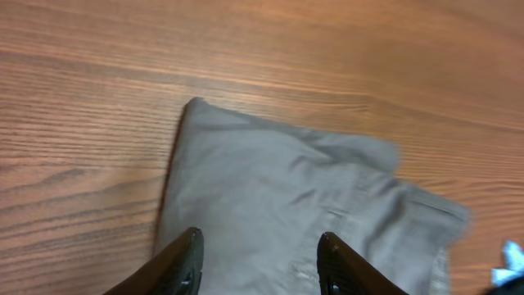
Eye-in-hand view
1. How far do the fingertips need to slide left or right to match up with the grey garment at [275, 183]?
1.3 centimeters right.
2. What is the forward (approach-axis) distance from the jaw tips to the grey garment at [275, 183]?
About 15.8 centimeters.
